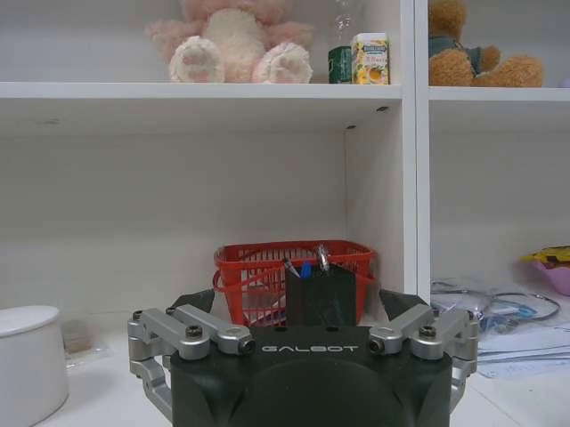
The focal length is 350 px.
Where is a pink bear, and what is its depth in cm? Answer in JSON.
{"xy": [232, 40], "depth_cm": 50.8}
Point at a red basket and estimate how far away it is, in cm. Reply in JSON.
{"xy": [250, 273], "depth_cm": 50.3}
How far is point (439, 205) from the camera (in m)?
0.724
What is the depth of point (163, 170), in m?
0.644
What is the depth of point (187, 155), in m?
0.649
